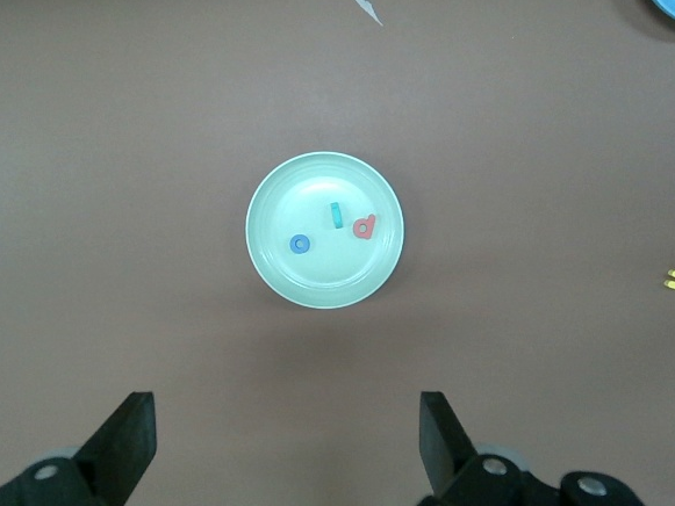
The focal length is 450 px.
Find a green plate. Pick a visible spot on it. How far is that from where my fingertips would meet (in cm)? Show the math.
Where the fingertips would meet: pixel (289, 402), depth ≈ 16.4 cm
Green plate: pixel (322, 265), depth ≈ 58.5 cm
Ahead = object depth − fingertip depth = 58.5 − 16.4 = 42.1 cm
Right of the fingertips ≈ 1.7 cm
Down from the fingertips ≈ -2.0 cm
Distance = √(ahead² + right² + down²) = √(42.1² + 1.7² + (-2.0)²) = 42.2 cm
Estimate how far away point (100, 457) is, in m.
0.114
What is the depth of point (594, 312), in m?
0.582
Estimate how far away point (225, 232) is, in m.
0.594
